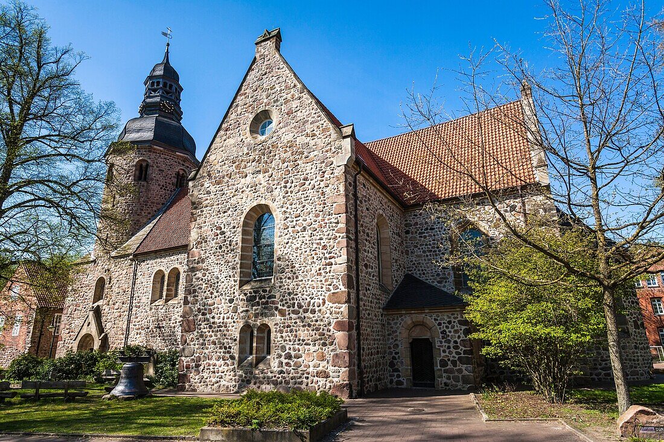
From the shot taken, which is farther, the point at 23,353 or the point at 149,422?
the point at 23,353

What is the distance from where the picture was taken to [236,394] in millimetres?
12172

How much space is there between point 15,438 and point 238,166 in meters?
9.98

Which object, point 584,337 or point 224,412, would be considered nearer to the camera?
point 224,412

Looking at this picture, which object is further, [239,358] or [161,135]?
[161,135]

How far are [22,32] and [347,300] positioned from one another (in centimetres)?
1268

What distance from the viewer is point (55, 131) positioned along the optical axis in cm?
1265

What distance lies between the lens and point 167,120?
2808 cm

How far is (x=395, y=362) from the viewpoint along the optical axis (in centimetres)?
1336

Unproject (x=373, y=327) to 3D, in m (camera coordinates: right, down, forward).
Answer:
(1.34, 3.40, 12.73)

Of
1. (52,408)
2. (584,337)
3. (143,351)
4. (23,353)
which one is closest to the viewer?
(584,337)

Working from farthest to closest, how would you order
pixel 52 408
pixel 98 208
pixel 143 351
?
1. pixel 143 351
2. pixel 98 208
3. pixel 52 408

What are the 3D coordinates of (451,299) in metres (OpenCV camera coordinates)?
(4.00, 2.63, 13.41)

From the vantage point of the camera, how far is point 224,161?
50.4 feet

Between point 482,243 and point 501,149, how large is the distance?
429cm

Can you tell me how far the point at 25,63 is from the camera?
40.2 feet

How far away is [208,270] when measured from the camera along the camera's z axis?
47.1 feet

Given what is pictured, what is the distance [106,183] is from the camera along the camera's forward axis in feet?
41.8

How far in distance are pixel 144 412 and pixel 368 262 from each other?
24.6ft

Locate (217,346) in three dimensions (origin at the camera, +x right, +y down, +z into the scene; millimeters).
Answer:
(-3806, 4178, 13297)

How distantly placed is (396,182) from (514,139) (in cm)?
522

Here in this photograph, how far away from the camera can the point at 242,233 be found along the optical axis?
46.1 ft

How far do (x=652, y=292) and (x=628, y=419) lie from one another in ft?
124
